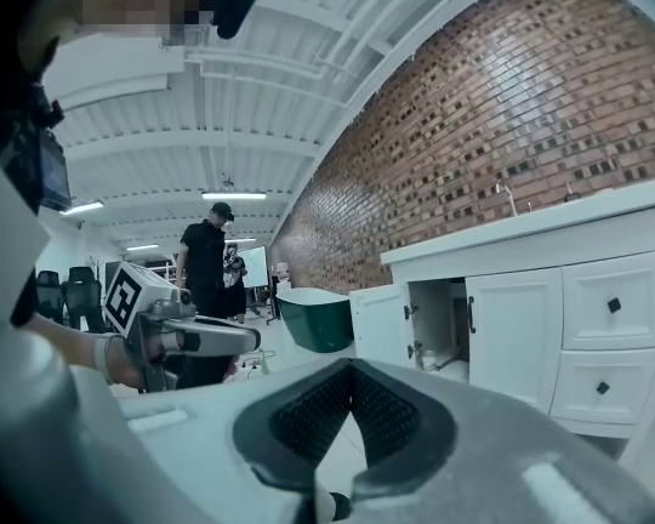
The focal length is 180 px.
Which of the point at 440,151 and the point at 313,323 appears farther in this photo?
the point at 313,323

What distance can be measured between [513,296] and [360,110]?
7.095 feet

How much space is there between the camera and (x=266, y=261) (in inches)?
161.04

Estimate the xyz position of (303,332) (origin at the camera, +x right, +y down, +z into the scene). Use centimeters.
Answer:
(-26.8, 77.0, 193.1)

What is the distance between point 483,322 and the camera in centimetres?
44.1

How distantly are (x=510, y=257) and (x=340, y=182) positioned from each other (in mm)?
2011

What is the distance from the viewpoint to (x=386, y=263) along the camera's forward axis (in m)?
0.796

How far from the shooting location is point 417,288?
2.567ft

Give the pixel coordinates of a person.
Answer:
(208, 274)

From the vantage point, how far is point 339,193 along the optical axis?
214.1 centimetres

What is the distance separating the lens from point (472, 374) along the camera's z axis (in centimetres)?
45.7

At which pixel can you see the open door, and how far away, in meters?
(375, 323), 0.661 meters

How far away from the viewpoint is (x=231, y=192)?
3.165m

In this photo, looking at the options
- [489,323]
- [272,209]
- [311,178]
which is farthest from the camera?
[272,209]

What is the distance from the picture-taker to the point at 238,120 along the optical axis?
208.3 cm

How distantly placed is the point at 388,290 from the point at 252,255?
3.939 meters

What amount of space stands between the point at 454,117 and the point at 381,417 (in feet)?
4.750

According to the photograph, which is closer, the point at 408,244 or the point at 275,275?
the point at 408,244

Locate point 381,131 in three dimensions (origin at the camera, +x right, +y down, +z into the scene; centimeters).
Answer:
(45.3, -118.2, 140.9)
